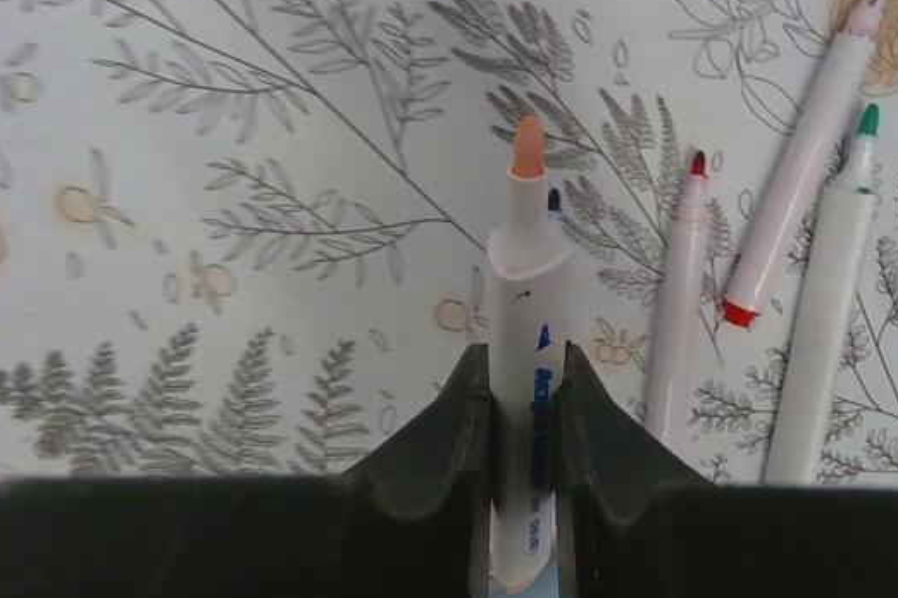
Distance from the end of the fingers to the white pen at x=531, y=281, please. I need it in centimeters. Close to 5.5 centimeters.
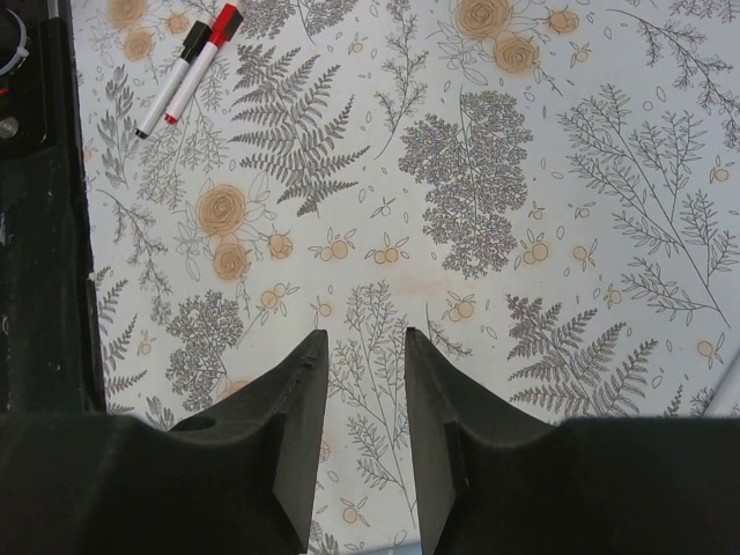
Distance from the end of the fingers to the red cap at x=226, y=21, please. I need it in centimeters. Close to 32.1 centimeters.
